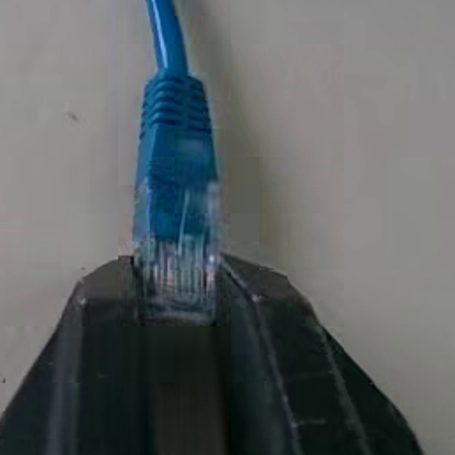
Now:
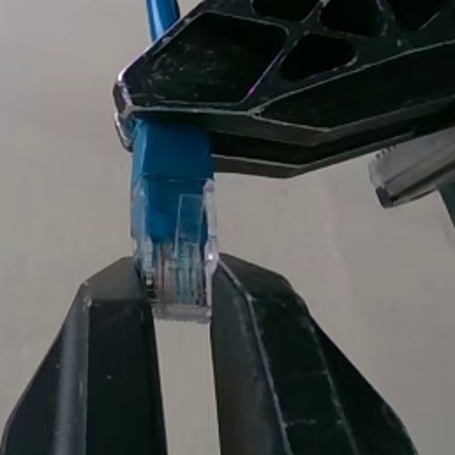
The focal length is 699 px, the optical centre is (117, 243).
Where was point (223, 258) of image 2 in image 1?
on the gripper
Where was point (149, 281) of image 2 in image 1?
on the gripper
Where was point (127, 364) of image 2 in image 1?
on the gripper
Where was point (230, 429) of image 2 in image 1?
on the gripper
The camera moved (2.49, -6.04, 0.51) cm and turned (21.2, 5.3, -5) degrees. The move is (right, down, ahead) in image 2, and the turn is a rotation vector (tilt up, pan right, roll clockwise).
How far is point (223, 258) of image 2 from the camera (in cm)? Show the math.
In image 1: it moves with the camera, so can't triangulate
Depth ~ 9.2 cm
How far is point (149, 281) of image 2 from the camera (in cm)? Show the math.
In image 1: it moves with the camera, so can't triangulate
Depth ~ 9.3 cm
